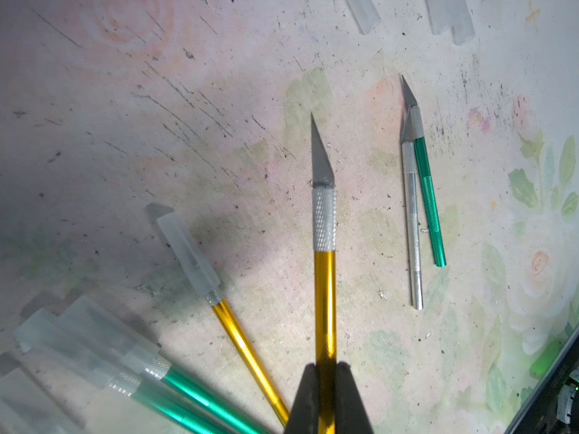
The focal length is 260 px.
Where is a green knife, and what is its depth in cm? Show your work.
Position in the image: (414, 110)
Edges: (408, 86), (440, 266)
Size in pixels = √((440 − 408)² + (266 − 86)²) = 183 px
Actual size ≈ 12.5 cm
Depth = focal length × actual size ÷ size in pixels = 260 × 12.5 ÷ 183 = 17.8 cm
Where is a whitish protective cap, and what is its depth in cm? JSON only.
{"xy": [85, 317], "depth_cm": 10.7}
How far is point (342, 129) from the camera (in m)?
0.16
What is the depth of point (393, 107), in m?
0.18
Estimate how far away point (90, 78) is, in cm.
11.0
